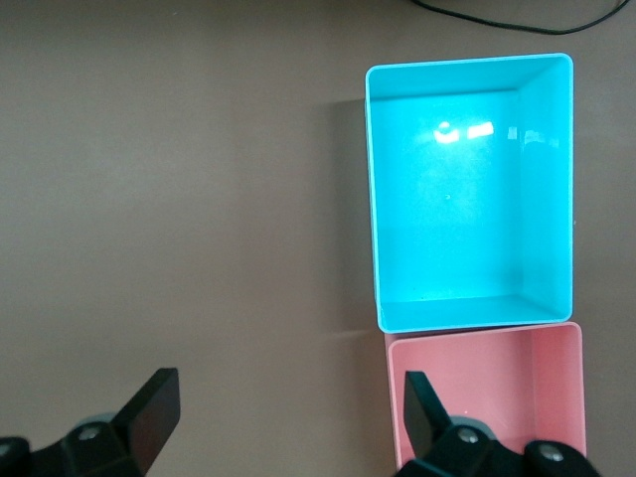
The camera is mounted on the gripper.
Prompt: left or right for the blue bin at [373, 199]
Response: Right.

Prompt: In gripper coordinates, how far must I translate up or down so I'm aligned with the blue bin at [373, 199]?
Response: Up: 0.073 meters.

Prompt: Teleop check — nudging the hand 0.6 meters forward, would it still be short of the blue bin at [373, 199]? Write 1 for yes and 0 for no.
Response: 0

